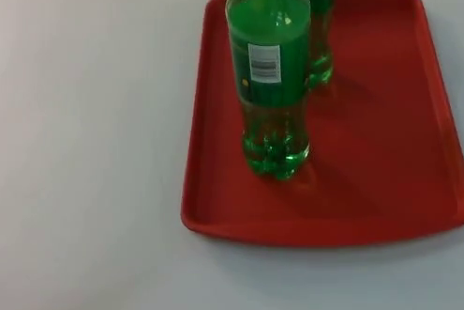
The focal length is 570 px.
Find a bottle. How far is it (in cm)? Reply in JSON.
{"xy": [268, 11], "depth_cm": 39.9}
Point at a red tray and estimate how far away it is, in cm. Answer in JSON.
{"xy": [382, 178], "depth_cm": 52.5}
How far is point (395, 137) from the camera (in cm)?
55.7
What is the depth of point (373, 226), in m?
0.480
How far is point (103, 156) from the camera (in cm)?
55.7
